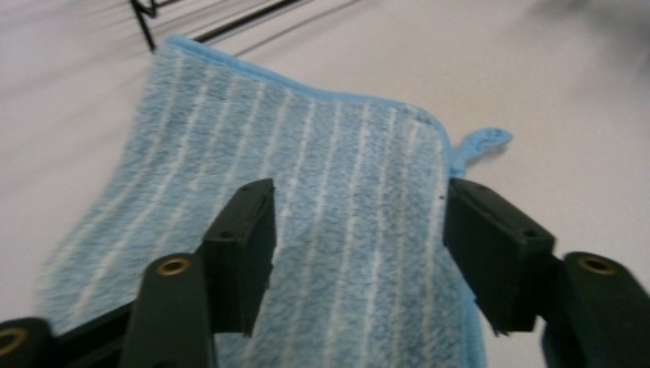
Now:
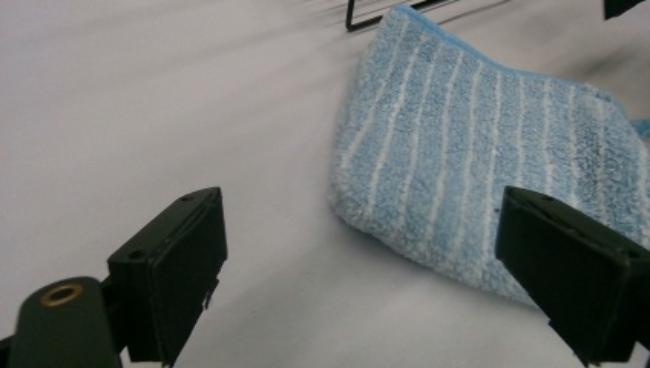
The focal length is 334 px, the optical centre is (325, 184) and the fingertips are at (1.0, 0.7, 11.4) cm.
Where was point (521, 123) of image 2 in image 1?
[329, 165]
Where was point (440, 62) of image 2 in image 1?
[236, 98]
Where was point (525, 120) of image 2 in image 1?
[333, 160]
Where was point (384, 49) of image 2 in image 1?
[153, 96]
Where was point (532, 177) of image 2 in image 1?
[329, 238]
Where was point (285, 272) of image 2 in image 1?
out of view
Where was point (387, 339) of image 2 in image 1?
out of view
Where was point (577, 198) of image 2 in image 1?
[381, 257]
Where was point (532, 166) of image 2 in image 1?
[330, 223]
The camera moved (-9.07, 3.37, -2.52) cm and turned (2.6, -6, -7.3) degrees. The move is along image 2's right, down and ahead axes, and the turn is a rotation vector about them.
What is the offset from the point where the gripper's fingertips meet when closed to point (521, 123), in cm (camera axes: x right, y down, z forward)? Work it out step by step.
In image 1: (329, 165)
Lens distortion: small
Without the rotation = (329, 165) rotated by (-2.6, 6, 7.3) degrees = (365, 183)
Parallax in x = 365 - 521 = -156 px
Pixels from centre = 365 - 325 = 40 px
Depth = (focal length × move right - pixels from centre × move ahead) / parallax = (334 × (-9.07) - 40 × (-2.52)) / (-156) = (-3029.38 - (-100.8)) / (-156) = -2928.58 / (-156) = 18.8 cm
Right of the camera ≈ 11.2 cm
Down from the camera ≈ -3.5 cm
Offset = (right, down, depth) - fingertips = (11.2, -3.5, 18.8) - (1.0, 0.7, 11.4) = (10.2, -4.2, 7.4) cm
Would the fingertips close on that exact spot? no
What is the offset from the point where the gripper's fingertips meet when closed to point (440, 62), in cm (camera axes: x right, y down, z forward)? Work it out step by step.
In image 1: (236, 98)
Lens distortion: small
Without the rotation = (236, 98) rotated by (-2.6, 6, 7.3) degrees = (283, 107)
Parallax in x = 283 - 440 = -157 px
Pixels from centre = 283 - 325 = -42 px
Depth = (focal length × move right - pixels from centre × move ahead) / parallax = (334 × (-9.07) - (-42) × (-2.52)) / (-157) = (-3029.38 - 105.84) / (-157) = -3135.22 / (-157) = 20.0 cm
Right of the camera = (x - centre x) × depth / focal length = (440 - 325) × 20.0 / 334 = 6.9 cm
Down from the camera = (y - centre y) × depth / focal length = (62 - 184) × 20.0 / 334 = -7.3 cm
Offset = (right, down, depth) - fingertips = (6.9, -7.3, 20.0) - (1.0, 0.7, 11.4) = (5.9, -8.0, 8.6) cm
Would the fingertips close on that exact spot? no
